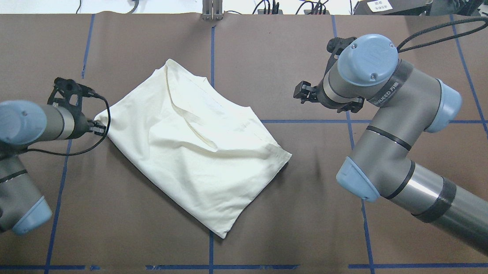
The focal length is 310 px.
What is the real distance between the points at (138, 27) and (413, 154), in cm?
93.0
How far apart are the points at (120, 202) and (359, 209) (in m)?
0.631
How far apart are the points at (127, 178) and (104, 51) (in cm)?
43.4
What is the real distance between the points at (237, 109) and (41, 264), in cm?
65.0
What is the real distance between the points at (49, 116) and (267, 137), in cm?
53.6
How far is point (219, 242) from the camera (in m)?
0.778
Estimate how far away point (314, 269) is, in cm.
75.8
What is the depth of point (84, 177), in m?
0.829
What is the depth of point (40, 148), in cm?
86.0
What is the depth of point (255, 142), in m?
0.853
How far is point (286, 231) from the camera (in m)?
0.792
